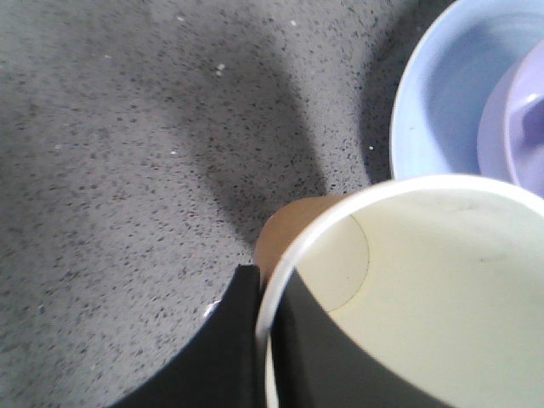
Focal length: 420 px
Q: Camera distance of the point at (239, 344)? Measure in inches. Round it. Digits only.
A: 3
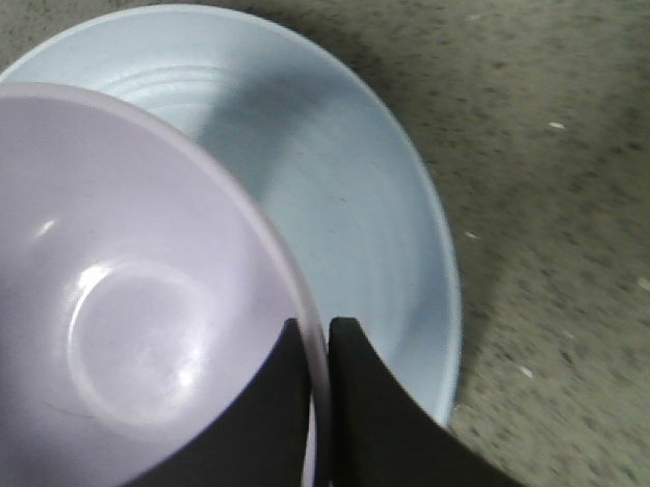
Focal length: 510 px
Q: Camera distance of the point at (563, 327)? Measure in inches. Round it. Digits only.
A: 7
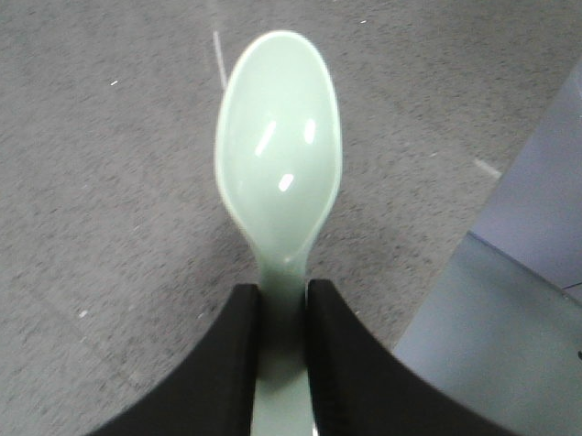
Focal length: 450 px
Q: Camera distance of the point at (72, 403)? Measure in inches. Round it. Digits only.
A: 13
